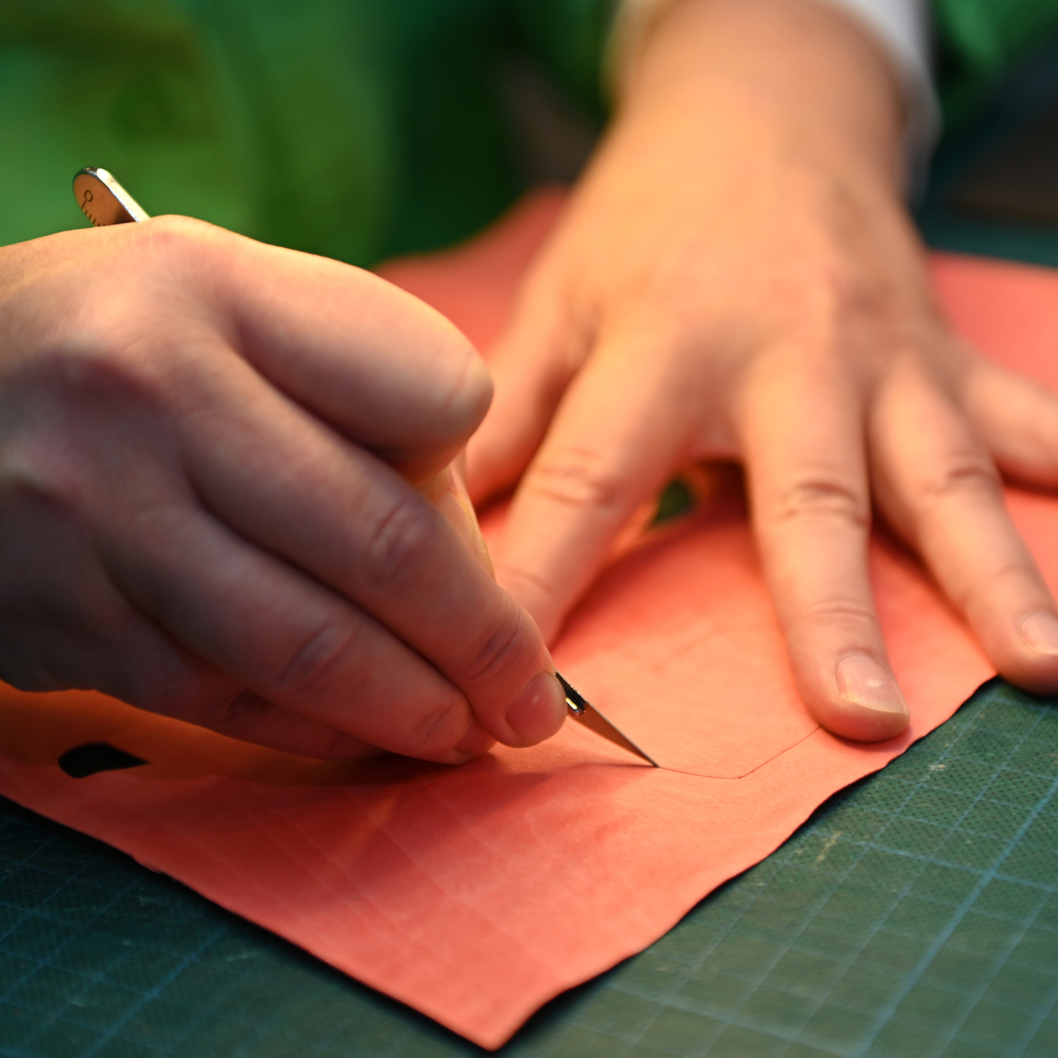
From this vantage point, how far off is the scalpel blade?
In camera coordinates, the scalpel blade has a depth of 9.7 inches.
